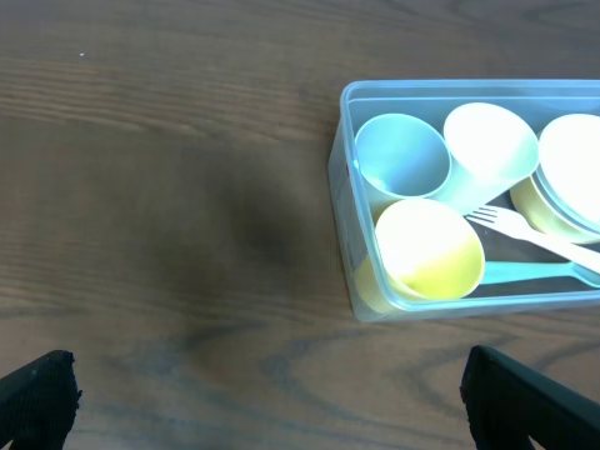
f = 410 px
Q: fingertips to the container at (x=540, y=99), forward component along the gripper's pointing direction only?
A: Projected onto the approach axis, the distance from the fingertips to the container at (x=540, y=99) comes to 11.7 in.
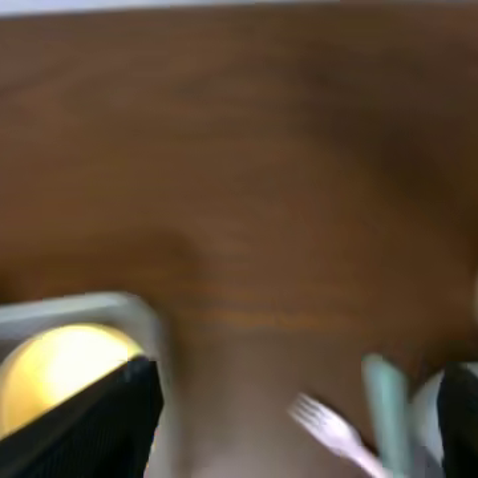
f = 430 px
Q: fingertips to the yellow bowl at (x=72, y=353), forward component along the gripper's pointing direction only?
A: Projected onto the approach axis, the distance from the fingertips to the yellow bowl at (x=72, y=353) comes to 8.4 in.
